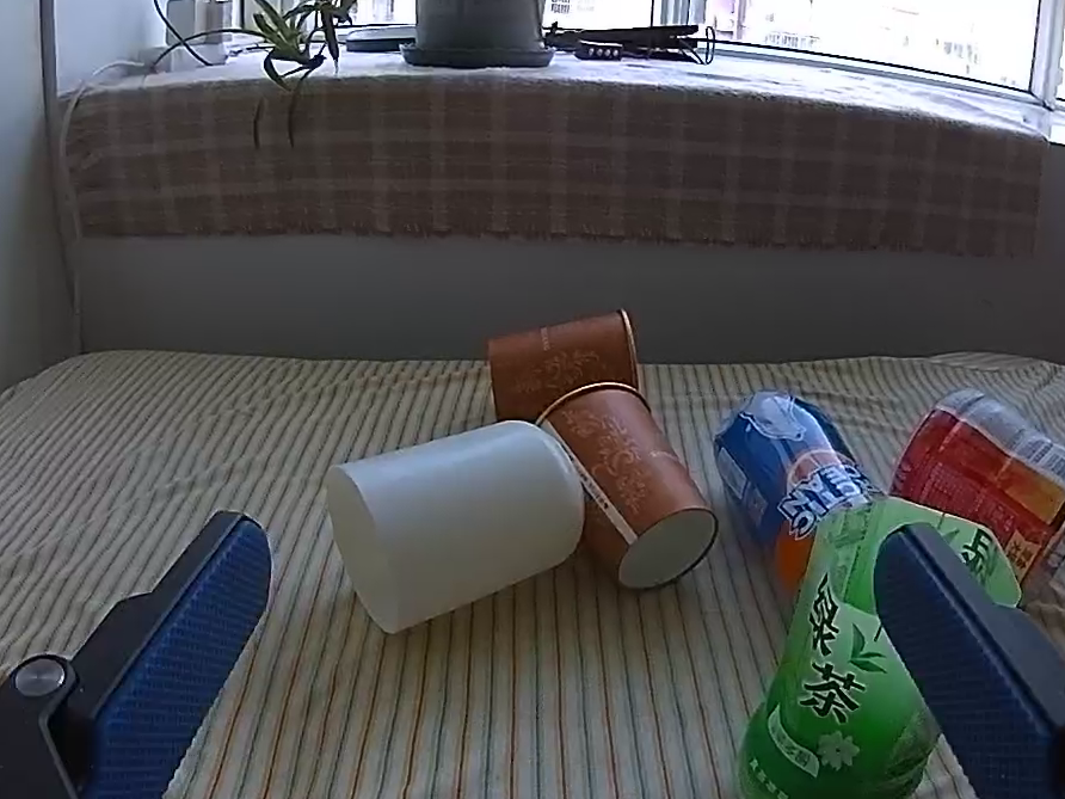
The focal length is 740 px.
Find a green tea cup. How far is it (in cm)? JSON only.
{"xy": [850, 708], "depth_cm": 16.7}
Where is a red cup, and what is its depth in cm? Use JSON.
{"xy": [993, 481], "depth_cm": 29.5}
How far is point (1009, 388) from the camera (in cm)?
50.2
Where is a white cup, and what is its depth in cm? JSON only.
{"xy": [456, 529], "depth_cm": 27.5}
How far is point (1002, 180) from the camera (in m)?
0.611
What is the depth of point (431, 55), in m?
0.640
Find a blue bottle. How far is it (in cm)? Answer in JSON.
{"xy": [790, 481], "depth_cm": 31.5}
